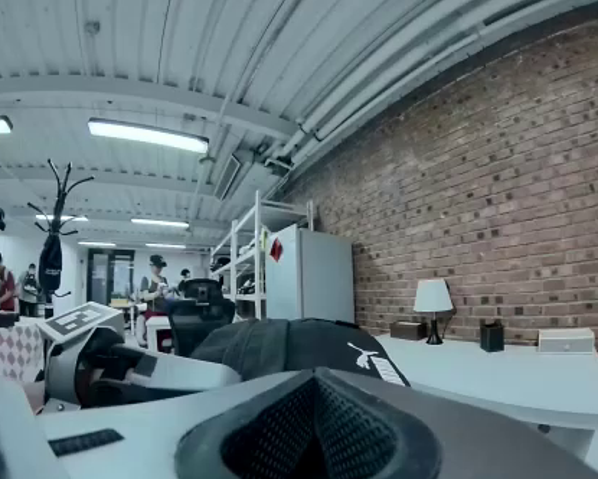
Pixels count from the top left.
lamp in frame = yep
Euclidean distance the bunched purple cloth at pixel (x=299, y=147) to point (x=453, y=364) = not in this picture
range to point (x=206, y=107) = 1.89 m
